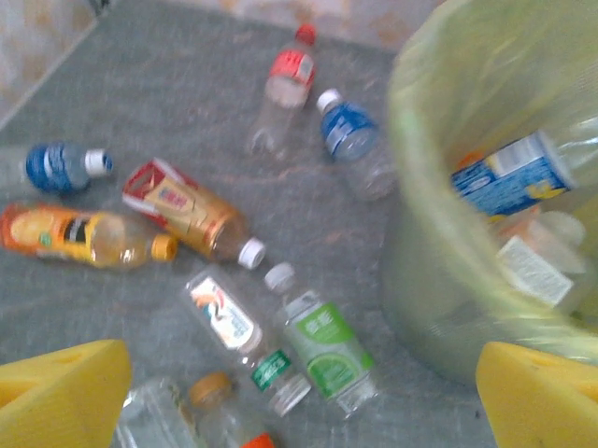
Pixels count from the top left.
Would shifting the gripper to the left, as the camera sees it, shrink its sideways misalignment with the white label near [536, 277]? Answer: No
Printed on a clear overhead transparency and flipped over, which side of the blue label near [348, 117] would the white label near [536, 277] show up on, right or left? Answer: Left
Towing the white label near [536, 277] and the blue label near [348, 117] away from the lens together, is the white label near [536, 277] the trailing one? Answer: Yes
